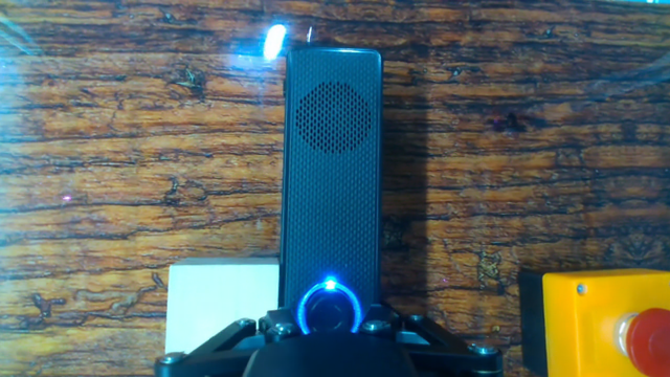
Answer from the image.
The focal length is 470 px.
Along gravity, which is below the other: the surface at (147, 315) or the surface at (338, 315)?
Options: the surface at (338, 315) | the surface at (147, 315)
the surface at (147, 315)
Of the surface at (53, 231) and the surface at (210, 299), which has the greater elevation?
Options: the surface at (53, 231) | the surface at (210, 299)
the surface at (210, 299)
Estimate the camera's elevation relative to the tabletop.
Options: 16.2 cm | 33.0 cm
33.0 cm
